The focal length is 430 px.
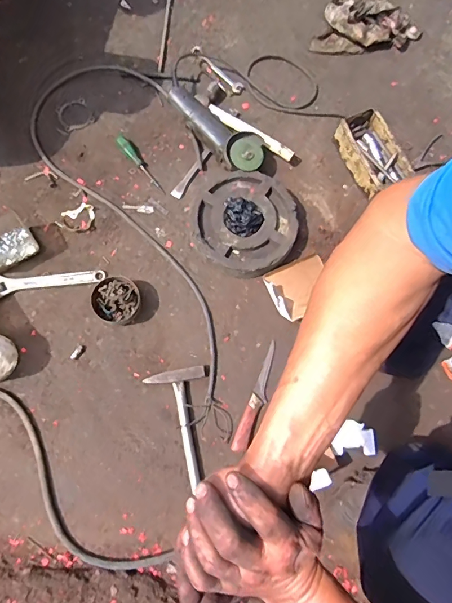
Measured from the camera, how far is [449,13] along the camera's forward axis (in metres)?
1.231

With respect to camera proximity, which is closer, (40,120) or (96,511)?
(96,511)

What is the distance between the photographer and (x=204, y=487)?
13.28 inches

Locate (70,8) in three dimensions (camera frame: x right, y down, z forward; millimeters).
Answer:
(-443, -837, 1224)

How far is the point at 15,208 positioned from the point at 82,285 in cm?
25.4

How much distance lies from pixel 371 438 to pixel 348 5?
1116 mm

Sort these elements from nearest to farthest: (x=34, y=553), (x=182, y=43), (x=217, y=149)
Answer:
1. (x=34, y=553)
2. (x=217, y=149)
3. (x=182, y=43)

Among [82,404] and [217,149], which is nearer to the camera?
[82,404]

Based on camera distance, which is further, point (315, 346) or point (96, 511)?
point (96, 511)

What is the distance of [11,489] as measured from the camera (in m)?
0.865

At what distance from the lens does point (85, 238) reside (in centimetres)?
101.8

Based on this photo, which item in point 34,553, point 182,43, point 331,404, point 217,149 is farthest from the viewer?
point 182,43

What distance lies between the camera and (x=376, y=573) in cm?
50.2

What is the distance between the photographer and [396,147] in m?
1.026

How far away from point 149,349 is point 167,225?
30.4cm

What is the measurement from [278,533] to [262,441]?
0.227 feet

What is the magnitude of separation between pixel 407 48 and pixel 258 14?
0.425 meters

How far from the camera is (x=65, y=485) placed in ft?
2.845

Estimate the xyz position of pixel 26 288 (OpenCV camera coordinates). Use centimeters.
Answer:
(-45.2, -2.9, 96.9)

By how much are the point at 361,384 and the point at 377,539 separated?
1.015 ft

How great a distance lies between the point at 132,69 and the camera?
3.737 ft

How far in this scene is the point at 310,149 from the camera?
3.646 ft

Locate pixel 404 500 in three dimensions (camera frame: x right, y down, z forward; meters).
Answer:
(0.244, 0.271, 0.585)
